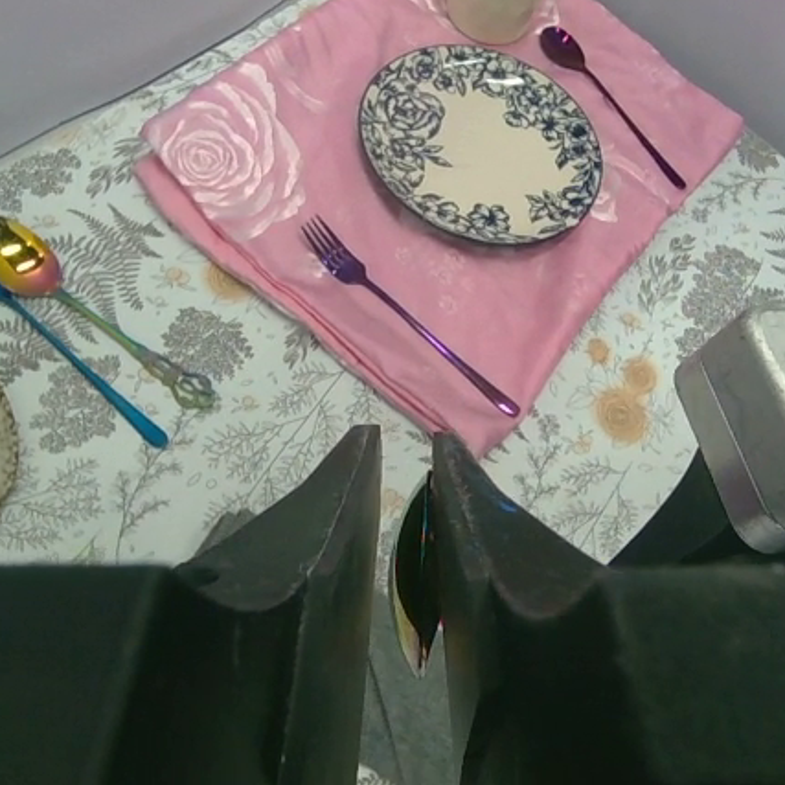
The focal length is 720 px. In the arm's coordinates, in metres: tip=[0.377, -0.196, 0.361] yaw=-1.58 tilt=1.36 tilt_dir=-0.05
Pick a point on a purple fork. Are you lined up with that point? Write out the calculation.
Purple fork: pixel (324, 241)
Where the gripper would land if it went straight down: (293, 636)
Offset right in the picture: about -0.001 m
Offset up in the picture: about 0.283 m
Picture right, in the arm's axes = (cos(yaw), sin(yaw)) = (cos(-1.58), sin(-1.58)) = (-0.009, -1.000)
Picture up, in the arm's axes = (-sin(yaw), cos(yaw)) = (1.000, -0.009)
Move = offset right * picture right + offset up * picture up = -0.001 * (-0.009, -1.000) + 0.283 * (1.000, -0.009) = (0.283, -0.002) m
New position = tip + move = (0.377, -0.196) + (0.283, -0.002) = (0.660, -0.198) m
Length of the move = sqrt(0.283^2 + (-0.002)^2) = 0.283 m
Lined up (within 0.02 m)? 0.283 >= 0.02, so no
